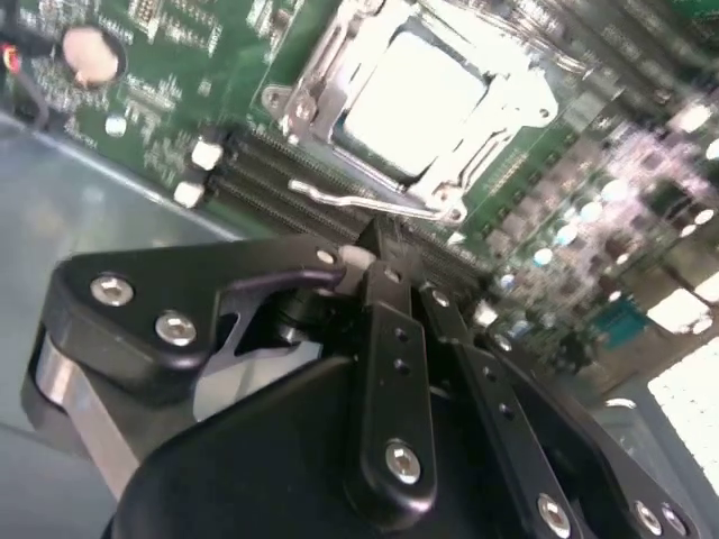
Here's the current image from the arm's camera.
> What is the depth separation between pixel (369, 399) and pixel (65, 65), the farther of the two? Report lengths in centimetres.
10.4
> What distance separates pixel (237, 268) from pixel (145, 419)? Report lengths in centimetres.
3.4
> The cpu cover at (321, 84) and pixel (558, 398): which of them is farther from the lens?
cpu cover at (321, 84)
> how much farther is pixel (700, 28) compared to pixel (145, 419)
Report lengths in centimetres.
9.3
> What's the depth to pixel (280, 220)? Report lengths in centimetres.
20.9
